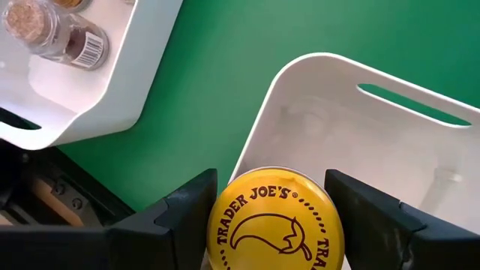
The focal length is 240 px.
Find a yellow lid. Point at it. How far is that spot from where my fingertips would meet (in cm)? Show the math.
Where the fingertips would meet: pixel (264, 179), depth ≈ 11.0 cm
Yellow lid: pixel (275, 231), depth ≈ 7.9 cm
Ahead = object depth - fingertip depth = 7.9 - 11.0 = -3.1 cm
Right of the fingertips ≈ 0.1 cm
Down from the fingertips ≈ 1.2 cm
Distance = √(ahead² + right² + down²) = √((-3.1)² + 0.1² + 1.2²) = 3.3 cm
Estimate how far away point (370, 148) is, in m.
0.19
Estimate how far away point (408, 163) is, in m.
0.18
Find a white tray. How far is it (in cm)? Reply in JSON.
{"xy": [37, 85], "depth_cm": 23.5}
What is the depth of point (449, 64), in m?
0.17
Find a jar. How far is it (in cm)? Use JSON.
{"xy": [58, 36], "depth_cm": 17.1}
